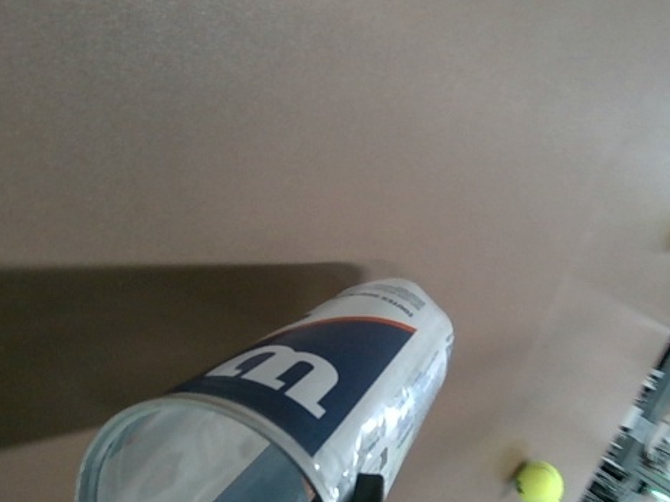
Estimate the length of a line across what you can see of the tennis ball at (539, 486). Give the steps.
Real size ≈ 6.6 cm
Opposite edges: (515, 486), (563, 486)
Size in the image = 563 - 515 = 48 px
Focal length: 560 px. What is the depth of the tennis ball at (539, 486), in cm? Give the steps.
Depth = focal length × real size / size in the image = 560 × 6.6 / 48 = 77.0 cm
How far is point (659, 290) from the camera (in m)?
0.936
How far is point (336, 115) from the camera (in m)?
0.256
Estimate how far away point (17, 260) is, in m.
0.186
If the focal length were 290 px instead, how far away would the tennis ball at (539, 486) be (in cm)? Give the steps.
Depth = focal length × real size / size in the image = 290 × 6.6 / 48 = 39.9 cm
